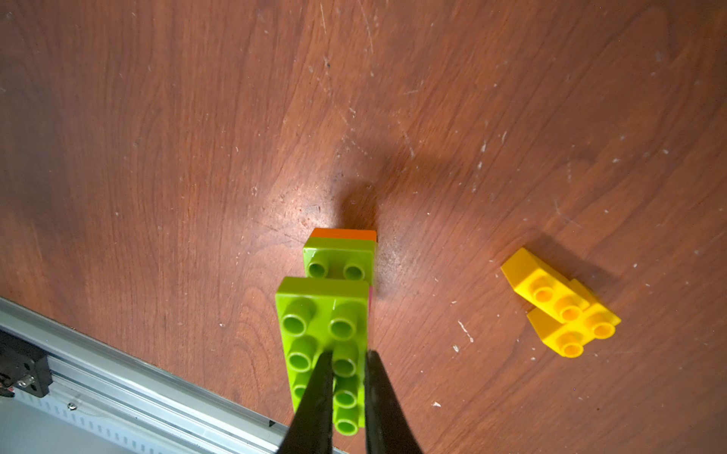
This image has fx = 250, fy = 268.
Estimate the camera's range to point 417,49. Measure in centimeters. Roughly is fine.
11 cm
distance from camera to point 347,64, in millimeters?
116 mm
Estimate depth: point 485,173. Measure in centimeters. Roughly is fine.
12 cm
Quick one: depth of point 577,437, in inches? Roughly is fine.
7 in
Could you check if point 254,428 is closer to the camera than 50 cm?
yes
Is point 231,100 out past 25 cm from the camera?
no
